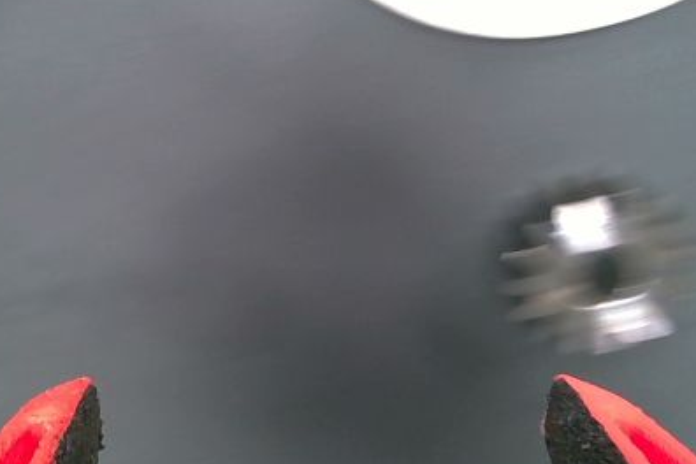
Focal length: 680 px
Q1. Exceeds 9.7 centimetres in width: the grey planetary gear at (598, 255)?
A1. No

